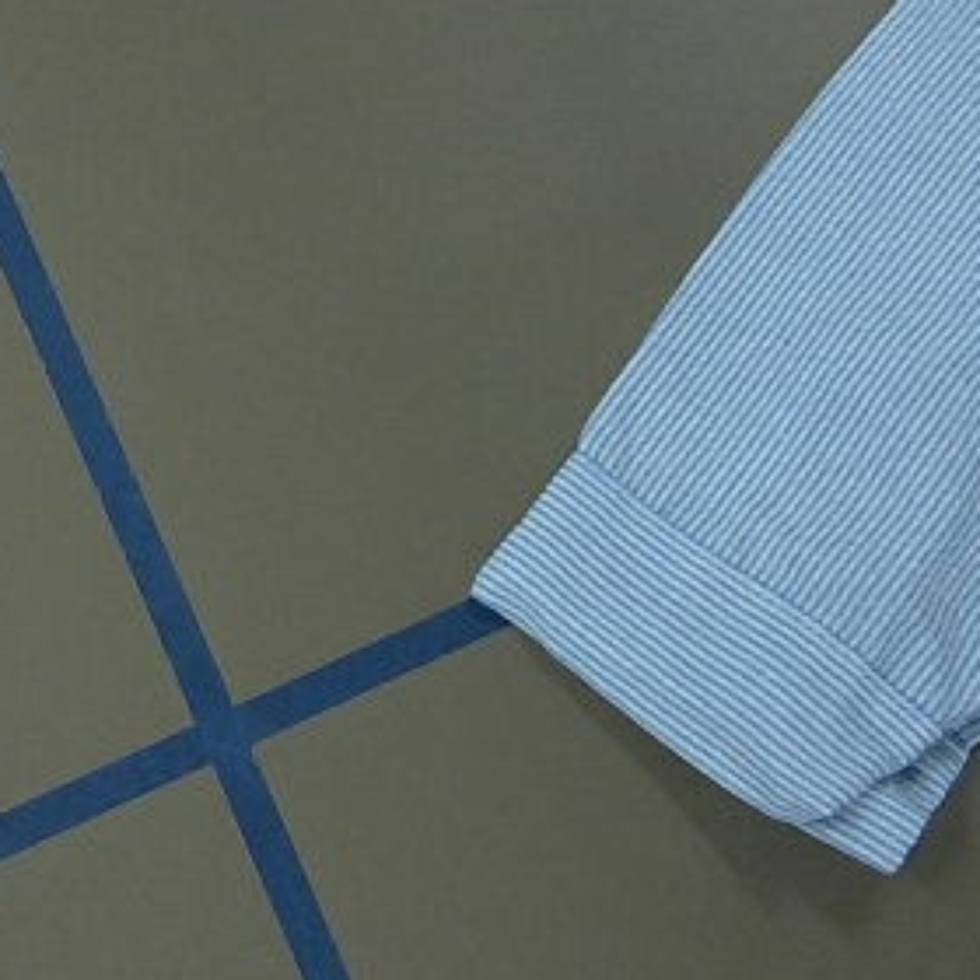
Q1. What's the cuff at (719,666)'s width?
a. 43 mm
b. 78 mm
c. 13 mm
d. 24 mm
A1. a.

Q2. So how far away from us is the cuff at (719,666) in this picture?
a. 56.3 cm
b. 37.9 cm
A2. b.

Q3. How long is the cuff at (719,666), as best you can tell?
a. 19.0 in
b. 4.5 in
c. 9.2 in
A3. b.

